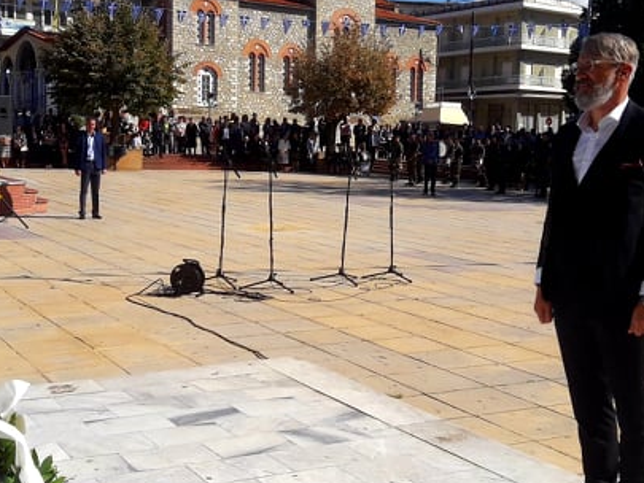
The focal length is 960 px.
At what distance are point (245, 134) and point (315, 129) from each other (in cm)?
353

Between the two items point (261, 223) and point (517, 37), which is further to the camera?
point (517, 37)

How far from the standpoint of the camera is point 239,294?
358 inches

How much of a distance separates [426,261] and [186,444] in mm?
7476

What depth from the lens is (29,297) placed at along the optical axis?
8841mm

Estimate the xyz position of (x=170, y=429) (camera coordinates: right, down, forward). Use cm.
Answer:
(-77, 96, 493)

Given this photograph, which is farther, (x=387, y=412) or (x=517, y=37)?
(x=517, y=37)

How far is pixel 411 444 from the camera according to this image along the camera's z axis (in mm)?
4784

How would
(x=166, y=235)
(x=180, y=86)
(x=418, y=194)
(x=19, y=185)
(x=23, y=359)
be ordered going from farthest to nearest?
1. (x=180, y=86)
2. (x=418, y=194)
3. (x=19, y=185)
4. (x=166, y=235)
5. (x=23, y=359)

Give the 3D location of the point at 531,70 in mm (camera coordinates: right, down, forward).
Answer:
(14946, -12187, 67792)

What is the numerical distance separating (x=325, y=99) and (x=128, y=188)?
2245cm

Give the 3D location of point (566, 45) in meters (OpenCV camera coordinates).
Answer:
(17.82, -14.31, 69.23)

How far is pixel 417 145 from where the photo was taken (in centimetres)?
3094

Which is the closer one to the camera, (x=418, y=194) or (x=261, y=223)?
(x=261, y=223)

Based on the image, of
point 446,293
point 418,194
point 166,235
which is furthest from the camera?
point 418,194

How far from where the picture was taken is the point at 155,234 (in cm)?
1428

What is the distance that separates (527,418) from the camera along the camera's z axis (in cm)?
535

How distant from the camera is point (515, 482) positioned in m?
4.28

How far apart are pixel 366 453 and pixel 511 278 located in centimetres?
636

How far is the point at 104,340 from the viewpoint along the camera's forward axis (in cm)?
712

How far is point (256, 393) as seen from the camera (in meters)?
5.65

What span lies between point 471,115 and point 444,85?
8.78 metres

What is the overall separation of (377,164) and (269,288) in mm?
28048
